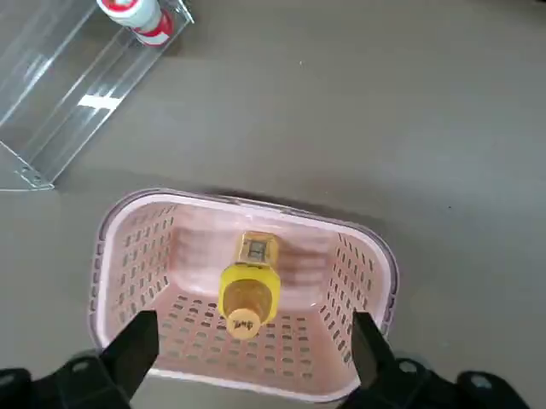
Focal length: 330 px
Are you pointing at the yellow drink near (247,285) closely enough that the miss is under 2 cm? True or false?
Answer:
False.
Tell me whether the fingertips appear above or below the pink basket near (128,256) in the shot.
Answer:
The fingertips appear below the pink basket near (128,256) in the shot.
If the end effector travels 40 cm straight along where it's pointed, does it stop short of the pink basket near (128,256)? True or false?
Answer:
False.
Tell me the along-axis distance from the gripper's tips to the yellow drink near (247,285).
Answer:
In the gripper's forward direction, the gap from the tips to the yellow drink near (247,285) measures 14.8 cm.
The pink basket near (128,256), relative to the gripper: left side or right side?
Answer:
To center on the pink basket near (128,256), the arm must translate left.
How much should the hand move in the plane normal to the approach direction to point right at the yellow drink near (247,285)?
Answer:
The alignment correction needed for the yellow drink near (247,285) in the tool frame is 1.9 cm to the left and 4.0 cm down.
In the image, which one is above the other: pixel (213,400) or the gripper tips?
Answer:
The gripper tips appear above pixel (213,400) in the image.
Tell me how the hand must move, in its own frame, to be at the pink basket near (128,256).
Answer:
The TCP reaches the pink basket near (128,256) after a tool-frame translation of 15.4 cm to the left, 2.7 cm down and 19.8 cm forward.
